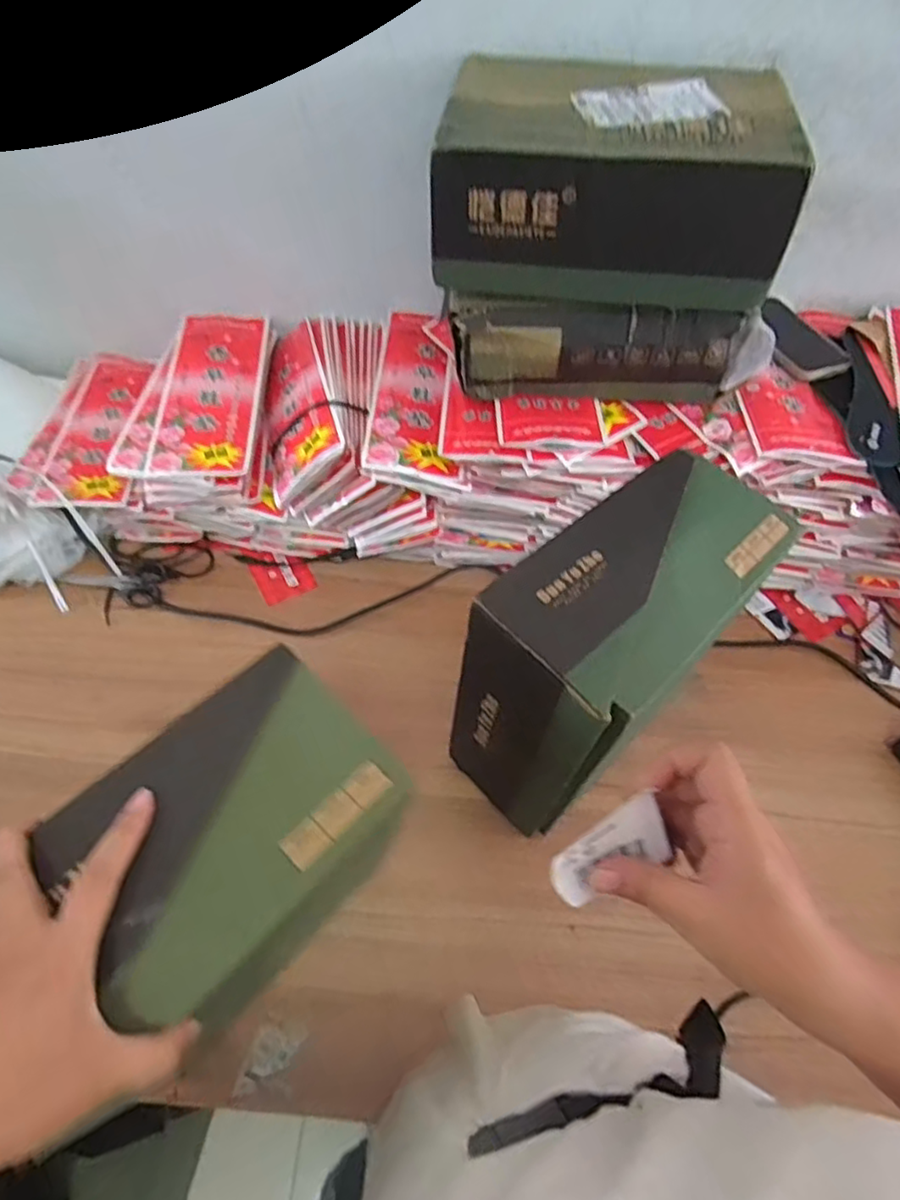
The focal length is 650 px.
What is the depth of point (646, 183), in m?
0.57
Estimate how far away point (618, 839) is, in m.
0.32
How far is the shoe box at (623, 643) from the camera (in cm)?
62.7
